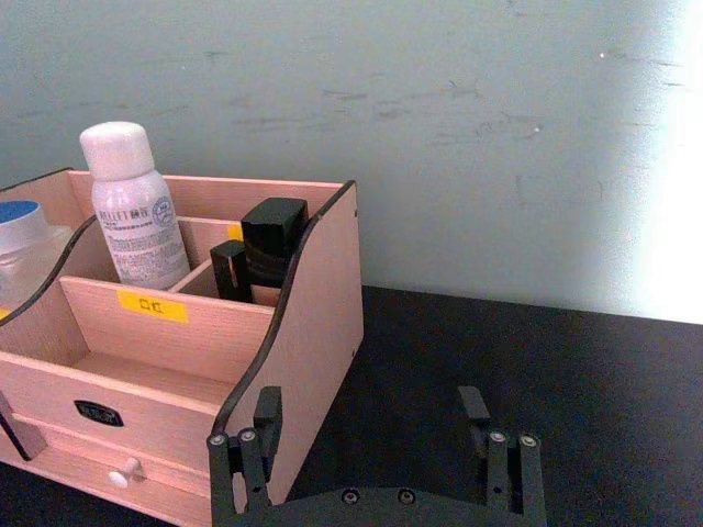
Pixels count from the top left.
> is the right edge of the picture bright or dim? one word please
bright
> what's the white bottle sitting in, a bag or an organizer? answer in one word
organizer
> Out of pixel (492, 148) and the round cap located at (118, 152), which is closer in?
the round cap located at (118, 152)
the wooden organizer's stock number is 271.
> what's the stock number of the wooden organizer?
the wooden organizer's stock number is 271.
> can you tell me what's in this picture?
a wooden organizer holding a white spray bottle, a couple of black boxy items and a clear container with a blue and white lid sits on a black surface against a grey wall, with a black gripper in front.
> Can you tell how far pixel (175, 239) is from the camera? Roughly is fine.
about 278 mm
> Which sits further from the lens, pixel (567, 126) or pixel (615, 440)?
pixel (567, 126)
